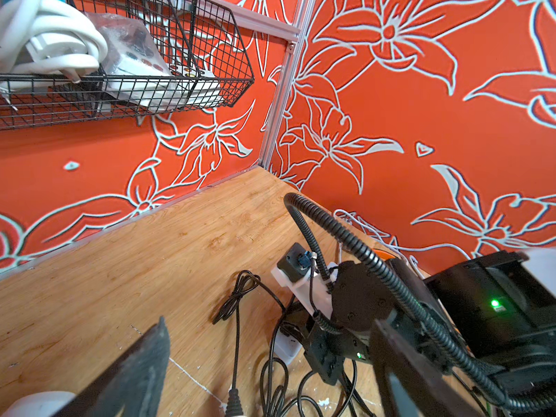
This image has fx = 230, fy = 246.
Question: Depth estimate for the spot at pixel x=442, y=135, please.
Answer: Close to 594 mm.

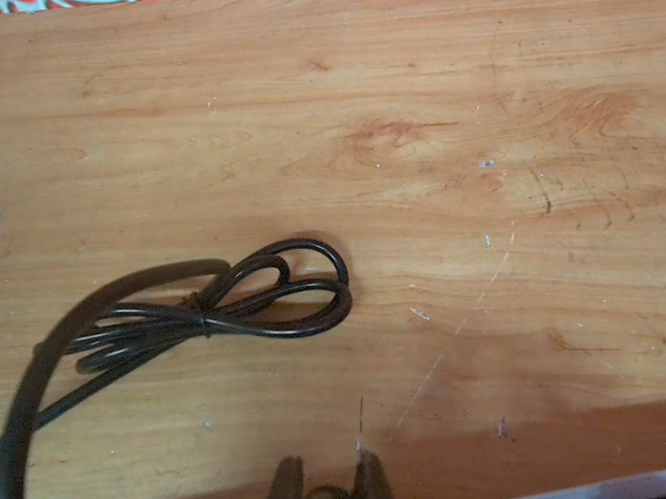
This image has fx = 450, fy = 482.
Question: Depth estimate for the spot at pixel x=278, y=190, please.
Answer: Close to 229 mm.

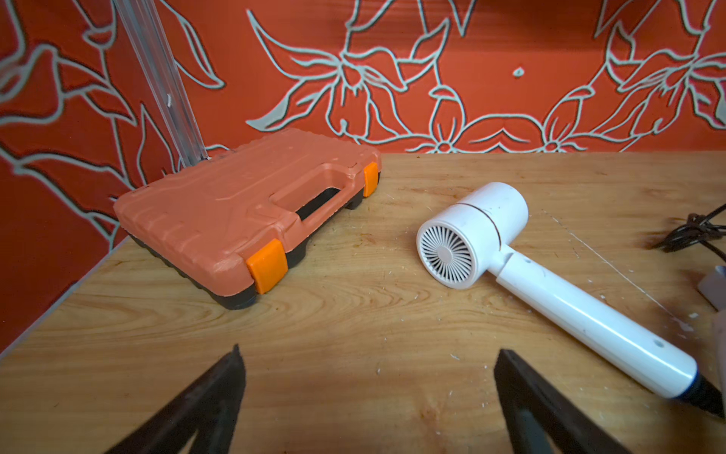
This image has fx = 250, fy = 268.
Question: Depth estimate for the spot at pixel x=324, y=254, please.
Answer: Close to 283 mm.

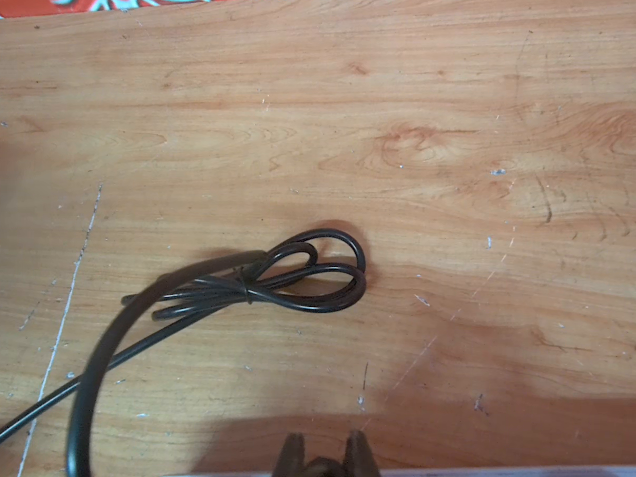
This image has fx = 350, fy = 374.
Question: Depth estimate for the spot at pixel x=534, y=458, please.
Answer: Close to 141 mm.

